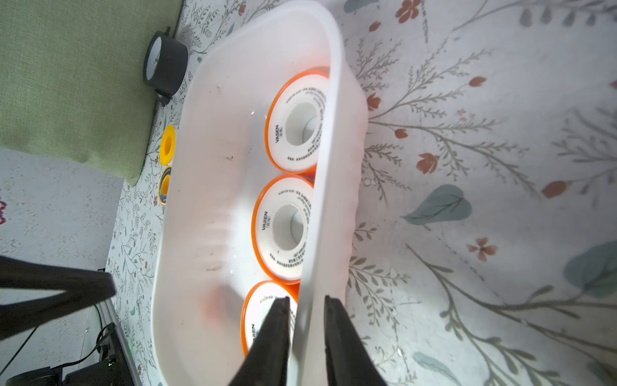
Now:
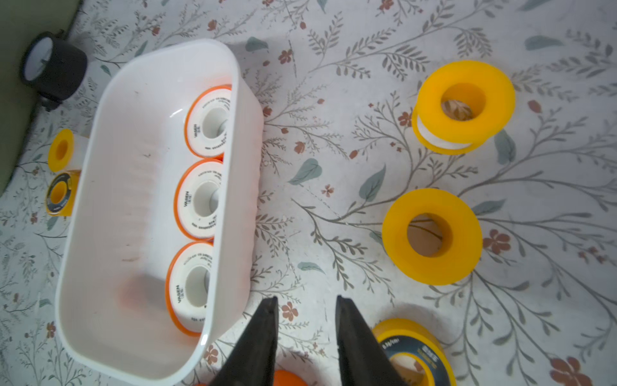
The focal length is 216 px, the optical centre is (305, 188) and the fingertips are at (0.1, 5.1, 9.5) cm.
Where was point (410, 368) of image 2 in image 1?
out of view
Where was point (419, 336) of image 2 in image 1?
out of view
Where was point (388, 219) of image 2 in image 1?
out of view
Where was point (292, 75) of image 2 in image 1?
[420, 39]
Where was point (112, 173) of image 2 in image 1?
[195, 181]
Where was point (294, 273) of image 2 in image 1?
[405, 364]
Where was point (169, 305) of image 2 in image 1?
[244, 341]
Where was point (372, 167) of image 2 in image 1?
[610, 224]
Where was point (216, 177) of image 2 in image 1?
[299, 201]
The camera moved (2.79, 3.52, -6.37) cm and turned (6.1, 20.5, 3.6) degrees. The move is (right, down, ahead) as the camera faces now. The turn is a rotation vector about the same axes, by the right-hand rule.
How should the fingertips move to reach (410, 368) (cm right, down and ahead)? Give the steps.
Match in image 1: out of view, so can't triangulate
Estimated depth ≈ 15.3 cm
Right of the camera ≈ 7.4 cm
Down from the camera ≈ 11.9 cm
From the fingertips = (right, down, depth) - fingertips = (7.4, 11.9, 15.3) - (0.1, 5.1, 9.5) = (7.3, 6.8, 5.8) cm
If I closed now, would that point be between the fingertips? no
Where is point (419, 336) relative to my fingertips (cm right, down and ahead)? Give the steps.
Match in image 1: out of view, so can't triangulate
Estimated depth ≈ 14.2 cm
Right of the camera ≈ 7.5 cm
Down from the camera ≈ 9.1 cm
From the fingertips = (right, down, depth) - fingertips = (7.5, 9.1, 14.2) - (0.1, 5.1, 9.5) = (7.4, 4.0, 4.7) cm
If I closed now, would that point be between the fingertips? no
